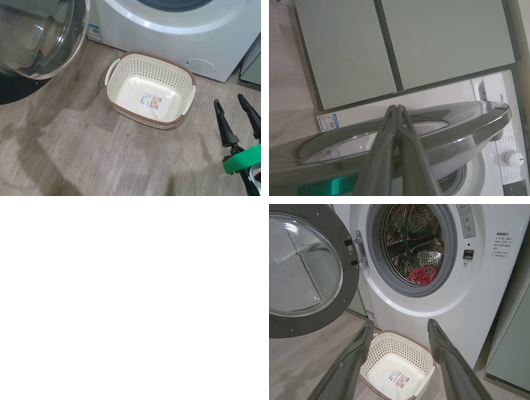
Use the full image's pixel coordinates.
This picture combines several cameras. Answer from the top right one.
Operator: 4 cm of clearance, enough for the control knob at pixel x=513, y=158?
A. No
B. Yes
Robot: A.
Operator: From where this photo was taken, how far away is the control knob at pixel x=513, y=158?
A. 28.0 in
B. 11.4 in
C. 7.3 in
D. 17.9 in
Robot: D.
